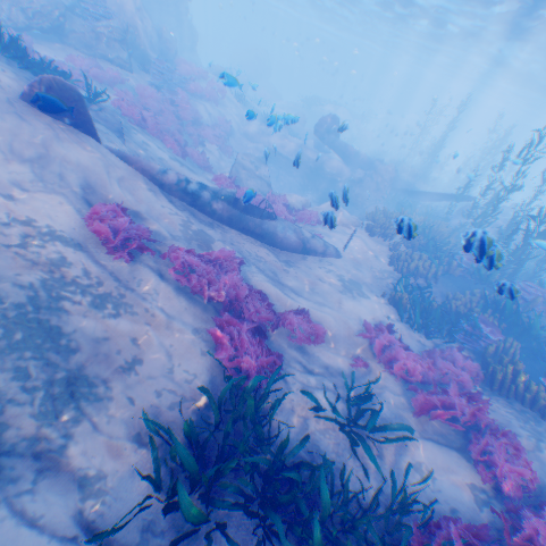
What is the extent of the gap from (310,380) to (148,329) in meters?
3.43

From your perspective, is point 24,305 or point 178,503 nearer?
point 178,503

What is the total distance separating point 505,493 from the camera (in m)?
6.43

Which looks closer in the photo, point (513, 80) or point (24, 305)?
point (24, 305)

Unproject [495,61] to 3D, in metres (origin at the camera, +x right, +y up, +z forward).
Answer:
(21.59, 20.65, 34.93)

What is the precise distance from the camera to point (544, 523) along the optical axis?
5845 millimetres

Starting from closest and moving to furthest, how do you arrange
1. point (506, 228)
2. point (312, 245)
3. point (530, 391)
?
point (530, 391) → point (312, 245) → point (506, 228)

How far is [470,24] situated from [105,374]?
34598 millimetres

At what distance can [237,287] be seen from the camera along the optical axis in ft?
26.6

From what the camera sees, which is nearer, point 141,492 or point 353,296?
point 141,492

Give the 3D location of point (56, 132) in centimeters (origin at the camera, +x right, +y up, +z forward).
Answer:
(-523, 340, 835)

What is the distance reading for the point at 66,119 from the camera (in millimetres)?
8757

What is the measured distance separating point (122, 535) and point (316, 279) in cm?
826

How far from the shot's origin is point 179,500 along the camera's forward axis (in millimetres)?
4370

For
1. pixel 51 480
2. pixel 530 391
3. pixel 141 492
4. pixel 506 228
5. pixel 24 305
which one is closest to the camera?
pixel 51 480

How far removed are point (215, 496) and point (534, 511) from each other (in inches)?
200

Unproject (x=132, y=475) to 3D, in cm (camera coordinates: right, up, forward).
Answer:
(-183, -259, 481)

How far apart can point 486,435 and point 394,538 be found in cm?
282

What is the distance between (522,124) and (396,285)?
82.8m

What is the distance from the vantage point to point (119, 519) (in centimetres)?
439

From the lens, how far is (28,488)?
414 centimetres

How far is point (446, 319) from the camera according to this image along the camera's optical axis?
12.1m

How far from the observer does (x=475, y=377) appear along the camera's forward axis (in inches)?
385
